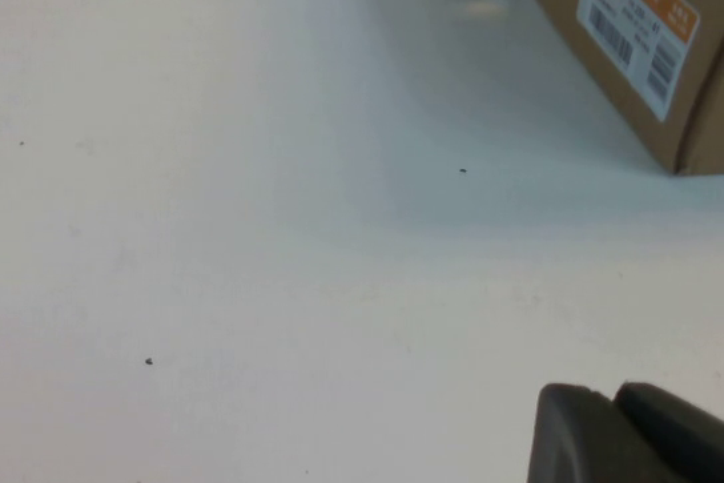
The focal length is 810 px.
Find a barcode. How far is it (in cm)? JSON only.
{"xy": [666, 57], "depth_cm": 34.4}
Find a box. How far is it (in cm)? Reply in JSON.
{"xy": [636, 9], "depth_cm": 36.6}
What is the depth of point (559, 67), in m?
0.43
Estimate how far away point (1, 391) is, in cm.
27.1
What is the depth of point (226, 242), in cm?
32.6
